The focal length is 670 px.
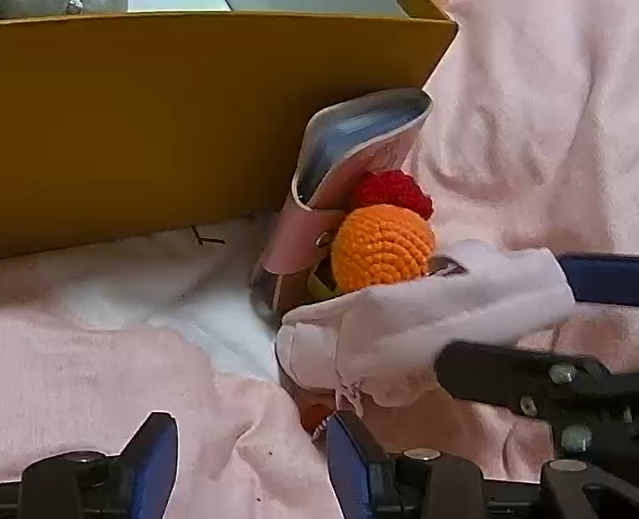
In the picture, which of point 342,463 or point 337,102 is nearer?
point 342,463

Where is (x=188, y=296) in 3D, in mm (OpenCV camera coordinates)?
(-56, 16, 282)

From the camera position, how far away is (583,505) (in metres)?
0.082

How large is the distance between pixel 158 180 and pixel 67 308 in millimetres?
62

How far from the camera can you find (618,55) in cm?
31.6

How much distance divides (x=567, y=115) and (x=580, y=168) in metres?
0.035

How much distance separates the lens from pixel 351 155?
245 mm

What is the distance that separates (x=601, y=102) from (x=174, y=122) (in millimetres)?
206

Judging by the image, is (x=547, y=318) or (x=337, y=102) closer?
(x=547, y=318)

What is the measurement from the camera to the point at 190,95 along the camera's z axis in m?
0.228

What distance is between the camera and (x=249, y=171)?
284 mm

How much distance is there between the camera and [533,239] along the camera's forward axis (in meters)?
0.310

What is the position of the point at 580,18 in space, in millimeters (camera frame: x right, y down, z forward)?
(150, -135, 342)

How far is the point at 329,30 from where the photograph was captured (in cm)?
23.3

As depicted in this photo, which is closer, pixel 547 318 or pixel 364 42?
pixel 547 318

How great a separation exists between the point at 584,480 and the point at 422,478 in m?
0.027

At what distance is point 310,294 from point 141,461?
182mm

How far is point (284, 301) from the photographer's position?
28.6 cm

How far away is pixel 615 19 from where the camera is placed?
33.0cm

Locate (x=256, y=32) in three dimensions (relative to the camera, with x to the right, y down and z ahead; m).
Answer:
(-0.021, -0.077, 0.218)

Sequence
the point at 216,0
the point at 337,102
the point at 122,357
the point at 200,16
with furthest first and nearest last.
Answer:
the point at 216,0
the point at 337,102
the point at 122,357
the point at 200,16

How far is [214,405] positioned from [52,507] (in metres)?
0.167

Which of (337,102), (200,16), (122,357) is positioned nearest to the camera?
(200,16)
